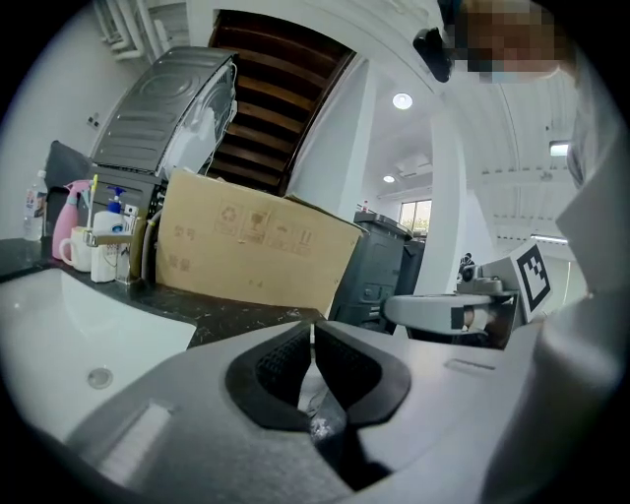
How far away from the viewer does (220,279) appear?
0.32 metres

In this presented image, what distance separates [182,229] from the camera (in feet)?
0.88

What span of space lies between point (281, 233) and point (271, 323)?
202 mm

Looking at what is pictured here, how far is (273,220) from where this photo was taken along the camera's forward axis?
1.071 ft

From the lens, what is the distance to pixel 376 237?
91.5cm

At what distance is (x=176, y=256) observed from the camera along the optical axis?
0.27m

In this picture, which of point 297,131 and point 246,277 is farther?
point 297,131

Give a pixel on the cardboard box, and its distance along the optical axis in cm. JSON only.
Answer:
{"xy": [246, 261], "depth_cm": 32.9}

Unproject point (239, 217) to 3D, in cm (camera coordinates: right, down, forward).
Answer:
(-16.5, -7.3, 30.2)

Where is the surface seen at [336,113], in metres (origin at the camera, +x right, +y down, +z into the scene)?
(0.194, -1.241, 1.056)

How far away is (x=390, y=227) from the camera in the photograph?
922 millimetres

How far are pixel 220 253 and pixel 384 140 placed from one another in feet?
12.22

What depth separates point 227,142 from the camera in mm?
1499

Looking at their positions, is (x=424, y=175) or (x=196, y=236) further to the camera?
(x=424, y=175)

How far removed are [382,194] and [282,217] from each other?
5089mm

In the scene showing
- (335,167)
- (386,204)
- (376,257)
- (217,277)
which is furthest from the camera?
(386,204)

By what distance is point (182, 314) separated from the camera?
0.21 metres

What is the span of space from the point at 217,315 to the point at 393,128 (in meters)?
3.51
